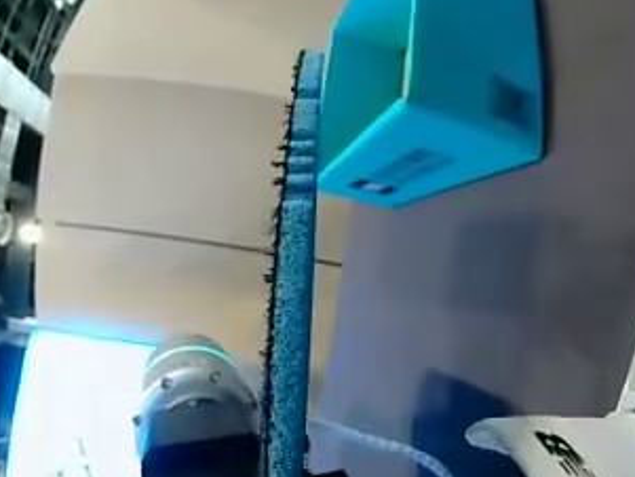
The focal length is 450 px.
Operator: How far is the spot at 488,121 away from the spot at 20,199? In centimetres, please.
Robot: 696.5 centimeters.
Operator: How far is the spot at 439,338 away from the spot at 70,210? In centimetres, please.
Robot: 175.3 centimeters.
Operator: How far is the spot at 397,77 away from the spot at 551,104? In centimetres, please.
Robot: 41.9 centimeters.
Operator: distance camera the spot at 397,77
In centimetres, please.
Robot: 74.0 centimeters.
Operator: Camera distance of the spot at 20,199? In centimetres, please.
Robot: 559.4 centimeters.
